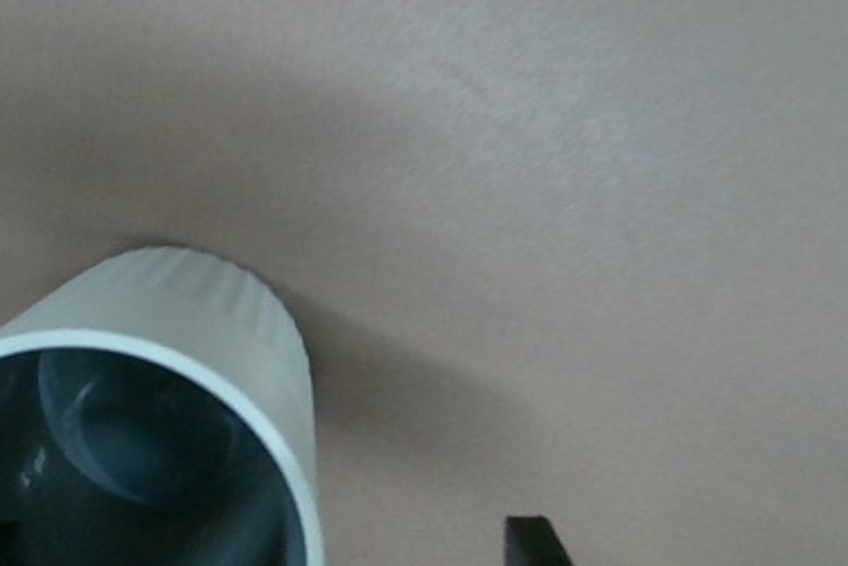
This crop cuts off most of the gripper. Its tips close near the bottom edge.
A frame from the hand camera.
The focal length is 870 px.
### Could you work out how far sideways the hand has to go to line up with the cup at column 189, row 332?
0.5 inches left

